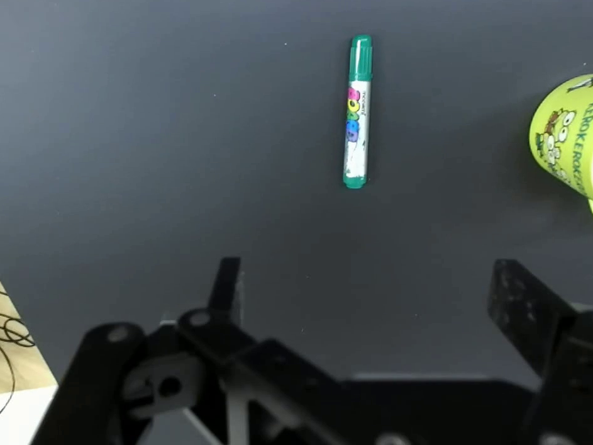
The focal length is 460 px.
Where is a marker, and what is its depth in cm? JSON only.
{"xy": [360, 74], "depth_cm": 35.3}
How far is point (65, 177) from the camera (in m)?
0.42
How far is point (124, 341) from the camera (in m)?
0.10
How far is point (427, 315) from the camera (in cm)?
44.4
